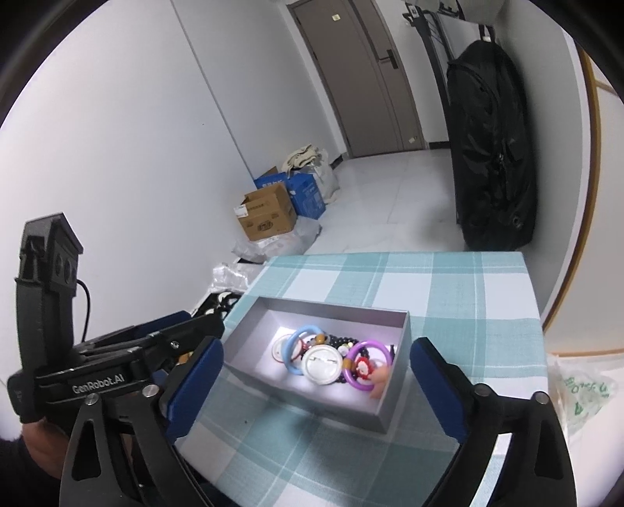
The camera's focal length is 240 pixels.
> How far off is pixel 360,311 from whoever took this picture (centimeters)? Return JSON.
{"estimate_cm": 22}
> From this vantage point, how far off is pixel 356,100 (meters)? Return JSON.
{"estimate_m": 1.95}
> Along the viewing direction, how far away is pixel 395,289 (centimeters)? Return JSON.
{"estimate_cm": 30}
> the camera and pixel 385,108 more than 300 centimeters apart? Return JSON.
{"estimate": false}
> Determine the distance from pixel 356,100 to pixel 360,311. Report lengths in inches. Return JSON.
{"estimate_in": 98}
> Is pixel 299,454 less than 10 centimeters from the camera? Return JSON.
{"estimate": false}
